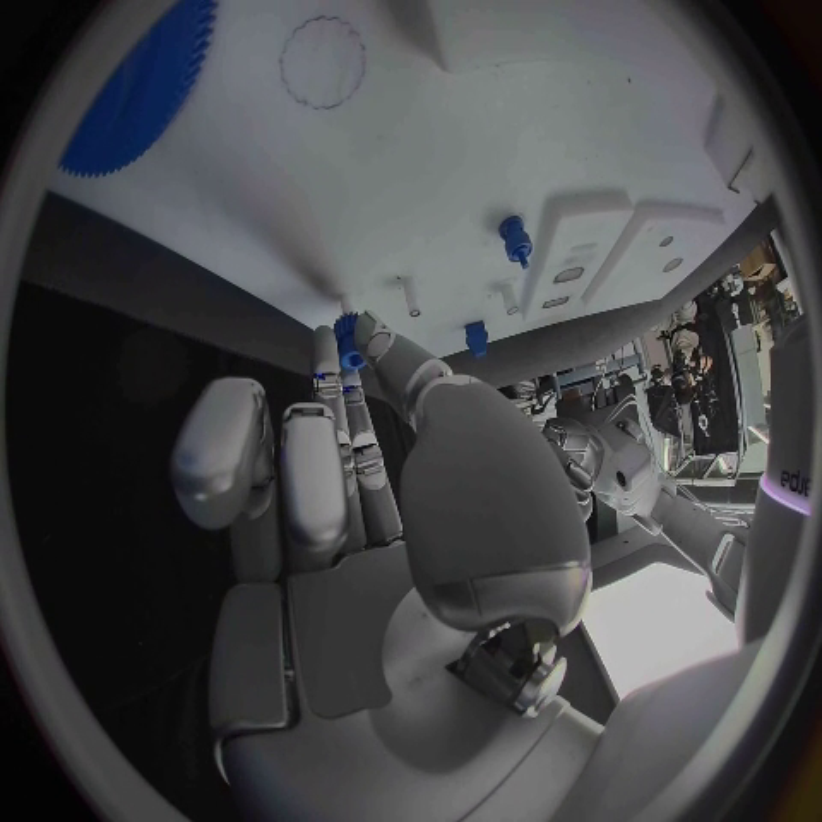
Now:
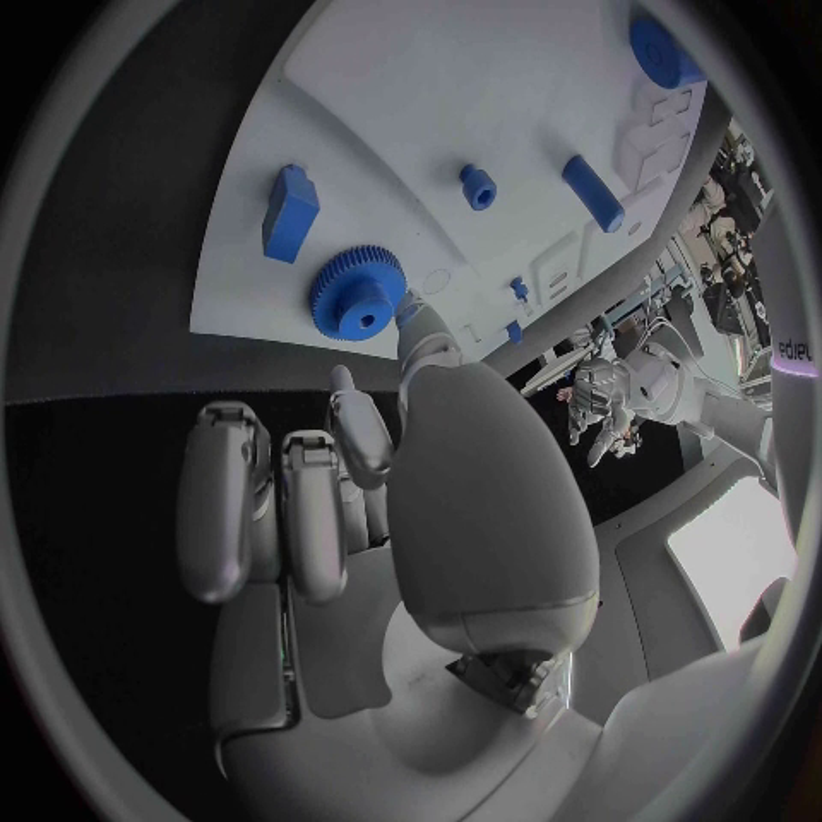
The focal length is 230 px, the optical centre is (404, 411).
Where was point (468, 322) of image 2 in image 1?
[405, 274]
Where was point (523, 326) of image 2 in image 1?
[486, 337]
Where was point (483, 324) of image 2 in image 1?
[432, 297]
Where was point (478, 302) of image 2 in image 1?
[432, 229]
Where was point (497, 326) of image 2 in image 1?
[453, 315]
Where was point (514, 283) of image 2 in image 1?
[509, 227]
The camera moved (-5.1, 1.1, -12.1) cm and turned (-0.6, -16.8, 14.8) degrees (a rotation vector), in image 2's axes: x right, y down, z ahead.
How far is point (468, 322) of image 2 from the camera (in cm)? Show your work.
Same point in image 1: (405, 274)
Lens distortion: too large to triangulate
Estimated depth ≈ 24.4 cm
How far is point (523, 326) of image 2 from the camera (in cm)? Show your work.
Same point in image 1: (486, 337)
Lens distortion: too large to triangulate
Estimated depth ≈ 32.8 cm
